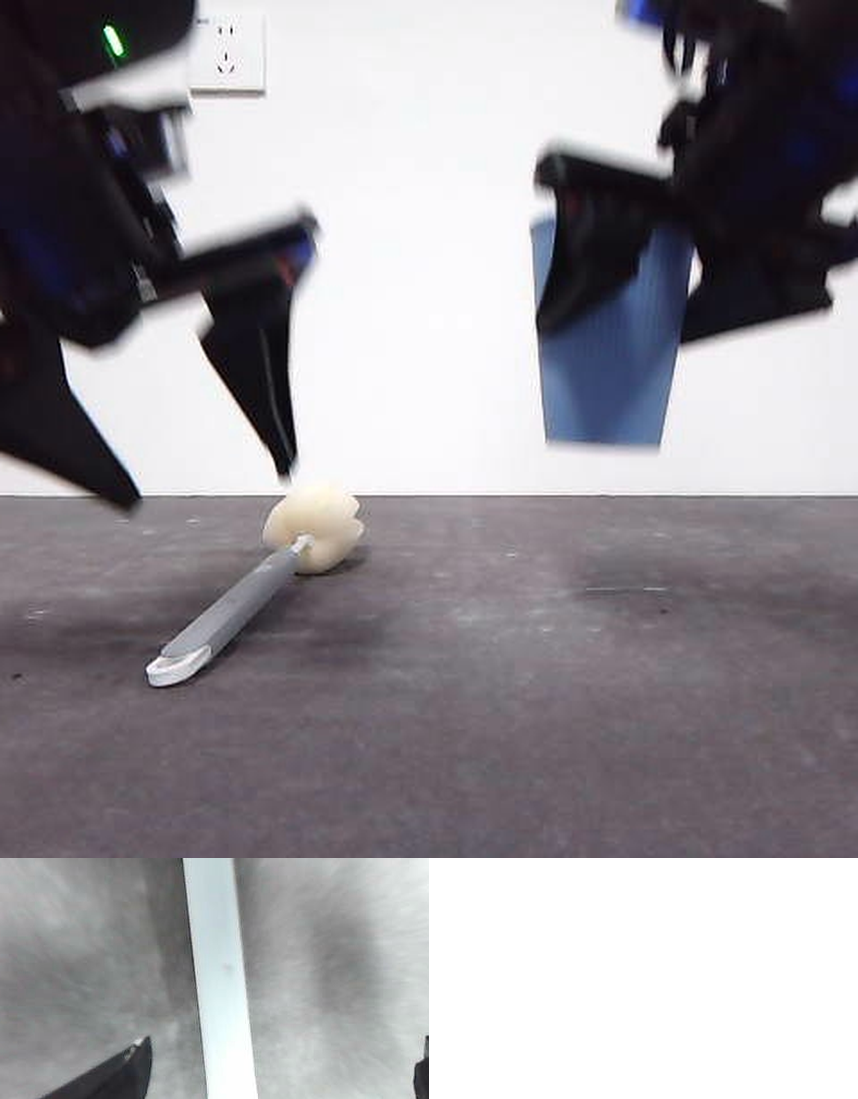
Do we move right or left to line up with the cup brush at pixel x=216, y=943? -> The answer is left.
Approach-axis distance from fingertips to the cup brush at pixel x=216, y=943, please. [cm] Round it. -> Around 7 cm to go.
